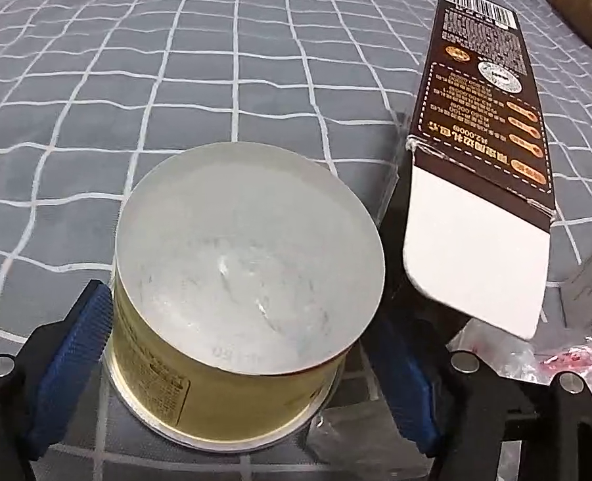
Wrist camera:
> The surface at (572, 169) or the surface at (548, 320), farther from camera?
The surface at (572, 169).
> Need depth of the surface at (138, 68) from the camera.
233 mm.
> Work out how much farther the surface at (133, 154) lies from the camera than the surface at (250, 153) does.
81 mm.
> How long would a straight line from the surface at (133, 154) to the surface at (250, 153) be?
107 mm.
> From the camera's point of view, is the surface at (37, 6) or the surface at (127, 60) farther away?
The surface at (37, 6).
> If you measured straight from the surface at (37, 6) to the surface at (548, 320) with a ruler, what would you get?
482 mm.
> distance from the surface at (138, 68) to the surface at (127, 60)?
16 mm.
